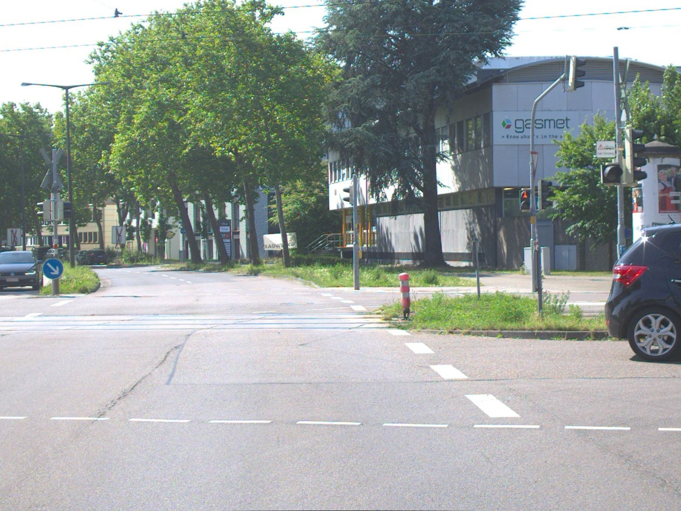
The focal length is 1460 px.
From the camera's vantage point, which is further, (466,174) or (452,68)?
(466,174)

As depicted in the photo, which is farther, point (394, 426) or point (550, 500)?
point (394, 426)

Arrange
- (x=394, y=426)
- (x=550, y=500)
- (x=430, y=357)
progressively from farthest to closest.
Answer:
1. (x=430, y=357)
2. (x=394, y=426)
3. (x=550, y=500)

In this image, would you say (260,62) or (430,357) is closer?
(430,357)

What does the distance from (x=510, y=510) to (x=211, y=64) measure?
185 ft

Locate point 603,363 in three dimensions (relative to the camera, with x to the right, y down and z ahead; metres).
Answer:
(2.99, 1.22, 16.58)

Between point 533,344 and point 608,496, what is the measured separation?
421 inches

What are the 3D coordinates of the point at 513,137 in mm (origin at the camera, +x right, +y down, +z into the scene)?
(7872, -5340, 66453)

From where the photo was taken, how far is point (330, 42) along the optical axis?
224 ft

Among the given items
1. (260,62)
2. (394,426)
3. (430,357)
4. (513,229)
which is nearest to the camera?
(394,426)

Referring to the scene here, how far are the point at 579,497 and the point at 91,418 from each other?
5.08m

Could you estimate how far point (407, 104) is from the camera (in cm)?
6628

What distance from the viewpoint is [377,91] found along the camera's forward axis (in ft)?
215

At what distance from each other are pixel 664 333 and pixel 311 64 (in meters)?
47.8

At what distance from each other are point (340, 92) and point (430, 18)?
6674mm

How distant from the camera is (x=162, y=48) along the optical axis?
74585mm

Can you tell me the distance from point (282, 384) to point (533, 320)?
22.8ft

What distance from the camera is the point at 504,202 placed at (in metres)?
68.8

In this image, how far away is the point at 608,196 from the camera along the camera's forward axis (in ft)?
182

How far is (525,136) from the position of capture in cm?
6646

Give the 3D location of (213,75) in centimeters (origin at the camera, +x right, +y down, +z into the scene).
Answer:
(-545, -771, 6277)

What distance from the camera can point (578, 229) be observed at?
206ft

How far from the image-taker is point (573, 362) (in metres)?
16.7
